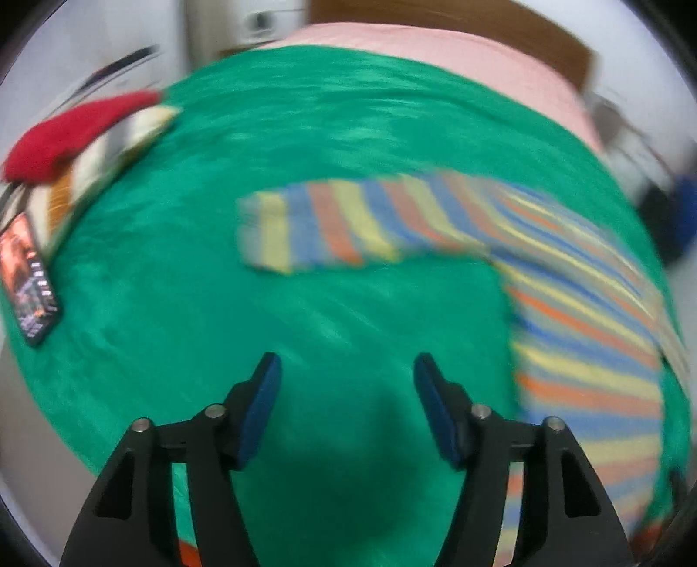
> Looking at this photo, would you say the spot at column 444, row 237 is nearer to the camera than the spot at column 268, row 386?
no
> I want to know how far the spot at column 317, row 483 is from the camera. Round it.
13 centimetres
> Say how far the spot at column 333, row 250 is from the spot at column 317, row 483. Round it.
17 centimetres
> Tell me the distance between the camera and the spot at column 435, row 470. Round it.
14 centimetres
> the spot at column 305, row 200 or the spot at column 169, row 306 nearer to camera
the spot at column 169, row 306
